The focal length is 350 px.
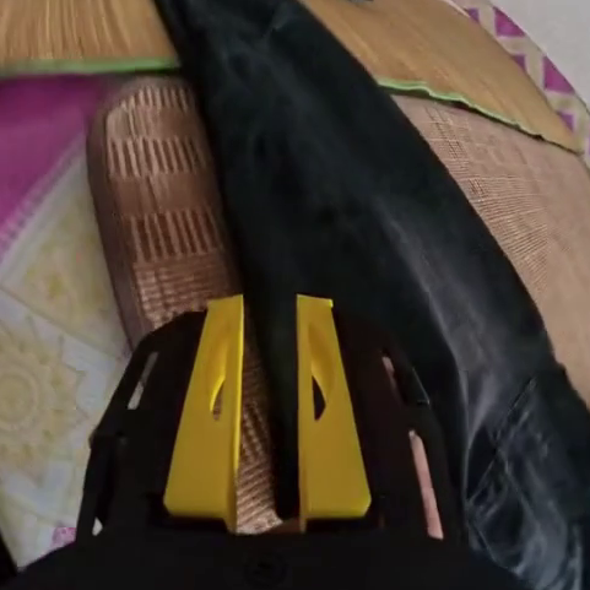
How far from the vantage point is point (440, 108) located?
546mm

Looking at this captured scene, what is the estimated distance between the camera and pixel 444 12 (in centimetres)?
117.9

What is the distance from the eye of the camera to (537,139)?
92.2 cm

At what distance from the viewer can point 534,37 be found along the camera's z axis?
1375 mm

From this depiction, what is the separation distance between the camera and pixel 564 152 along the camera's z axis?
3.676ft

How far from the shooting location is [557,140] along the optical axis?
110.0 centimetres

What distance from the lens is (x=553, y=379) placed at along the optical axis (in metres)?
0.367

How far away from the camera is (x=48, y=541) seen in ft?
0.450
